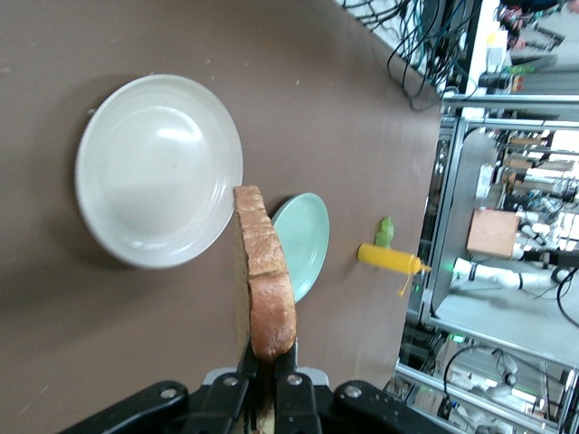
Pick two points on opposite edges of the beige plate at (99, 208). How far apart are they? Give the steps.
True size ≈ 19.7 cm
Opposite edges: (130, 264), (185, 78)
Apparent size = √((185 - 130)² + (264 - 78)²) = 194 px
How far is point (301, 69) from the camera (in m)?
0.561
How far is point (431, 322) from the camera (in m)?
2.391
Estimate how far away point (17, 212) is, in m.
0.281
